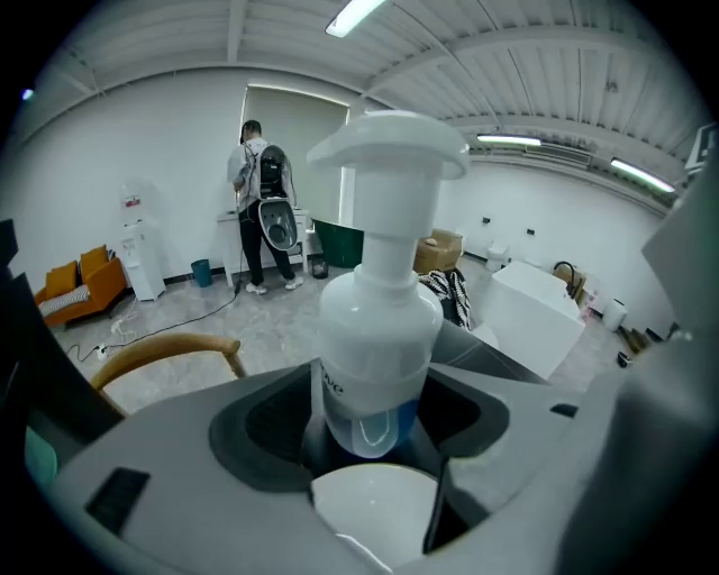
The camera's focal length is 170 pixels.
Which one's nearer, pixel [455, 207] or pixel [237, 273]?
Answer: pixel [237, 273]
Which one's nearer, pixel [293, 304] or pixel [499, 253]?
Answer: pixel [293, 304]
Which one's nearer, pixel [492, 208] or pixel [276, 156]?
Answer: pixel [276, 156]
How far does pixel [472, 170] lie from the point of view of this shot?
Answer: about 3.46 m
